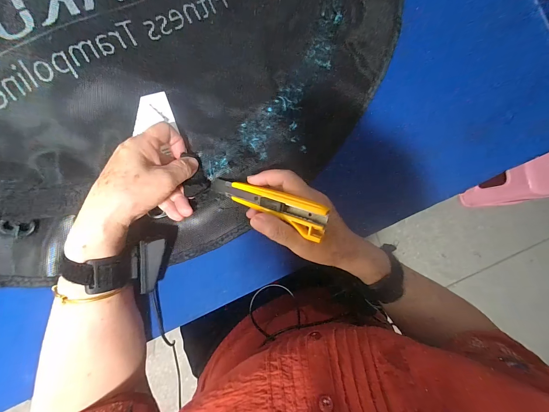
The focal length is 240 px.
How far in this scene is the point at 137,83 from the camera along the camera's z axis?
1.030 feet

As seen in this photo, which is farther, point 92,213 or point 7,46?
point 7,46

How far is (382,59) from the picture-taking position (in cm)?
36.3

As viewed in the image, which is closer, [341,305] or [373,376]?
[373,376]

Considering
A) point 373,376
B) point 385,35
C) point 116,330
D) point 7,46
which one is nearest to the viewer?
point 373,376

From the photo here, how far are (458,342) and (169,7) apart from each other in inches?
21.46

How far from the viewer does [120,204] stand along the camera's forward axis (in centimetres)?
23.1

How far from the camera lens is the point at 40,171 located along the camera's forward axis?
29.9cm

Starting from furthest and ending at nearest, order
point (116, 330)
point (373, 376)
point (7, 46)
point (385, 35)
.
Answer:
point (385, 35), point (7, 46), point (116, 330), point (373, 376)

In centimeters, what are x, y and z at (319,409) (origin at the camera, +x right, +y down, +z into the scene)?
(4.0, 17.8, 21.3)

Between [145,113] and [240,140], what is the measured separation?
123mm

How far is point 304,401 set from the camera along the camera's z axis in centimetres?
21.9

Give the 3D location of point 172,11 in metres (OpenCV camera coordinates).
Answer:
(-0.134, -0.254, 0.318)

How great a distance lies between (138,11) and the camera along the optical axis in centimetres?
31.0

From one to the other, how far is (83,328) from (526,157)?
2.197ft

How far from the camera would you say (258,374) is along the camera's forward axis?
9.15 inches

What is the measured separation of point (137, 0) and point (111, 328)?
39.5cm

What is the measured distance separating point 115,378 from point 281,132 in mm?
347

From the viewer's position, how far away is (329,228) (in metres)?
0.273

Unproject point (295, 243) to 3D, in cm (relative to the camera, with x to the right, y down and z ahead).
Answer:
(2.3, 4.2, 27.3)

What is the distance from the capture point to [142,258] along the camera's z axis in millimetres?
274

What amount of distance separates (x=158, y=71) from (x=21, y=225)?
25.2 cm

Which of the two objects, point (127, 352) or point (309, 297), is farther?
point (309, 297)
